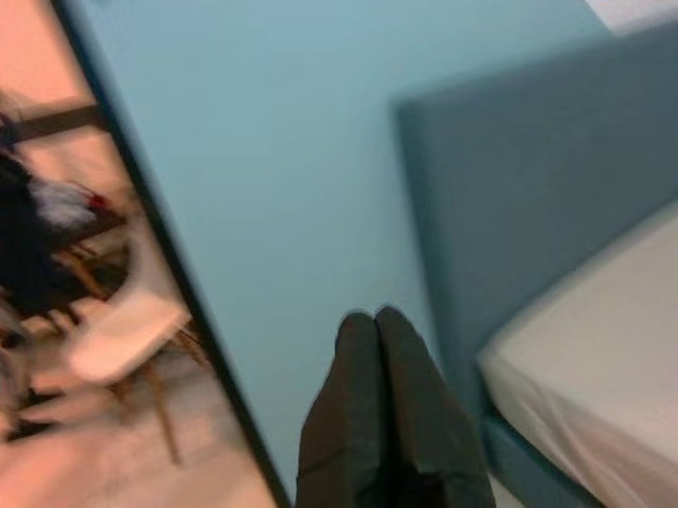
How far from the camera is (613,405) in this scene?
62.8 centimetres

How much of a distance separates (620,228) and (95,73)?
1.083 meters

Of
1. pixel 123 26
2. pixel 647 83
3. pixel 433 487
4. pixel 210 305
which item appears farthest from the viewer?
pixel 647 83

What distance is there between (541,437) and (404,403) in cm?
79.3

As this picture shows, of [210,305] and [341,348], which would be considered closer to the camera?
[341,348]

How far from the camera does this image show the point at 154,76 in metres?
0.592

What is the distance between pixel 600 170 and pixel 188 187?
0.839 meters

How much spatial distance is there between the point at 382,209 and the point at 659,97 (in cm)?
69.9

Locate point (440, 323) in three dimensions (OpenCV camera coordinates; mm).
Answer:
(204, 142, 908)

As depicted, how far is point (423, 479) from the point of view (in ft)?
0.219

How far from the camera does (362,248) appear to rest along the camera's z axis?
0.826 metres

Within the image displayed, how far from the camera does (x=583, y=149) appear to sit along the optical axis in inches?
34.93

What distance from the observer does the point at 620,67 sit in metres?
0.880

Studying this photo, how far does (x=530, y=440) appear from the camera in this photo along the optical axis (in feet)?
2.582

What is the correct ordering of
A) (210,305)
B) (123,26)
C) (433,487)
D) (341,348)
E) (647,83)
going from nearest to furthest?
(433,487)
(341,348)
(123,26)
(210,305)
(647,83)

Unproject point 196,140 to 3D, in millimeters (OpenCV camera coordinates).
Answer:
(-218, -172, 639)

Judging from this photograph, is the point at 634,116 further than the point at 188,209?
Yes

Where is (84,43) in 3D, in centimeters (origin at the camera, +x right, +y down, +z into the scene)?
(-33.5, -27.5, 55.1)

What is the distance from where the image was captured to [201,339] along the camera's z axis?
75.1 cm

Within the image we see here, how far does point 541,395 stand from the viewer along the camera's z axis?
2.336 ft

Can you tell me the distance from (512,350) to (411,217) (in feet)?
1.020

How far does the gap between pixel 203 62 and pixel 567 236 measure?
784 millimetres

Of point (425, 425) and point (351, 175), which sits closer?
point (425, 425)
